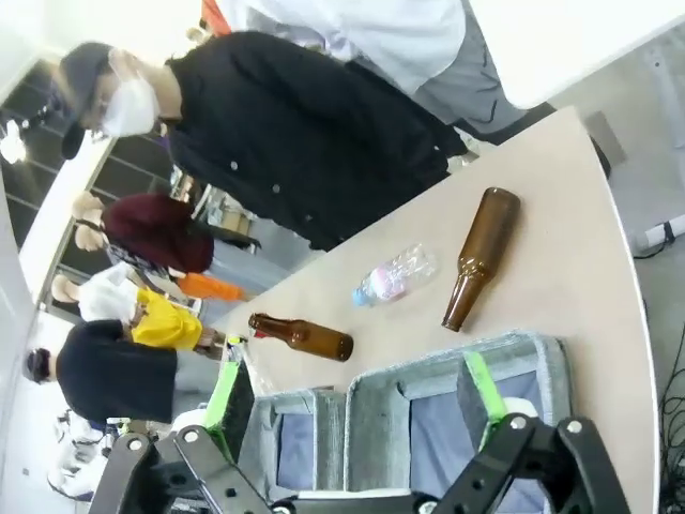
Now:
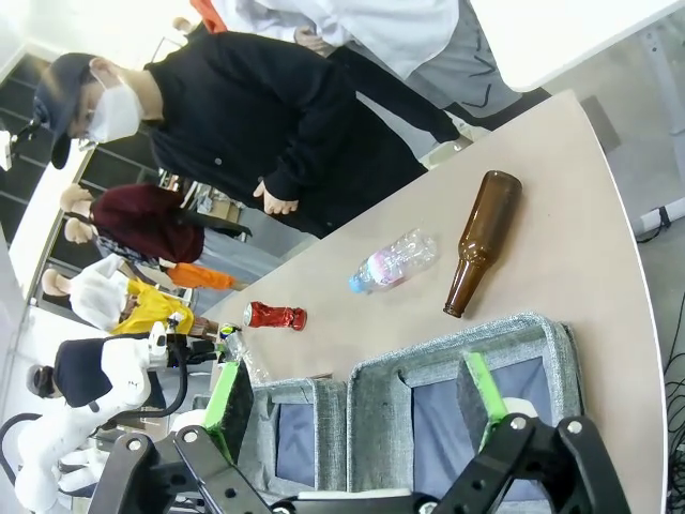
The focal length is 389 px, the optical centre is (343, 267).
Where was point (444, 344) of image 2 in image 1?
[441, 357]
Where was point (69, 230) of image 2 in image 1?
[79, 237]
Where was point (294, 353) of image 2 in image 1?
[298, 364]
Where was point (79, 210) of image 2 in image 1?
[90, 218]
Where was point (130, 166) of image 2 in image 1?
[141, 175]
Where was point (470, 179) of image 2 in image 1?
[471, 195]
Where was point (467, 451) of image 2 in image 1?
[461, 461]
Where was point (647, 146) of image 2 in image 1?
[653, 161]
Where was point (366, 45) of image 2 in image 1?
[374, 60]
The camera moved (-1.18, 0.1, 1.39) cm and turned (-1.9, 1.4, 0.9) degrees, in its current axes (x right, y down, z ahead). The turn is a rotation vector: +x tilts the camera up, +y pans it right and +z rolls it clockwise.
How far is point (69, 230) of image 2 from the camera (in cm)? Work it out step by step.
Same point in image 1: (79, 237)
Lens distortion: too large to triangulate
Depth by eye ≈ 230.7 cm
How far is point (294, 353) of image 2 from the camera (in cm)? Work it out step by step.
Same point in image 1: (298, 364)
Lens distortion: small
With the camera's turn undone = (298, 364) rotated by (1.9, -1.4, -0.9) degrees = (290, 351)
Disparity in x = 290 − 294 = -4 px, too small to triangulate
Depth by eye ≈ 81.8 cm
